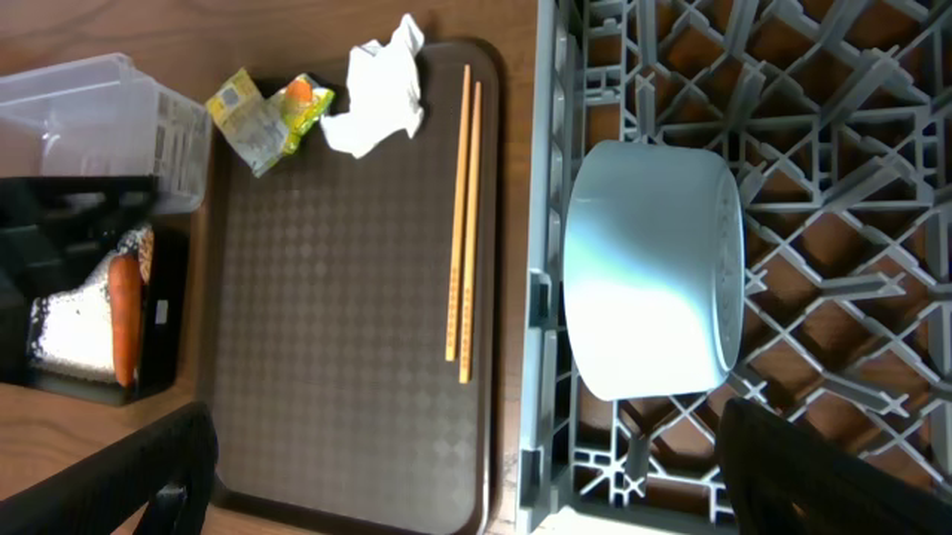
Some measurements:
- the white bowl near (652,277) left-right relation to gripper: Right.
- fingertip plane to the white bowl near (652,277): 7.9 cm.
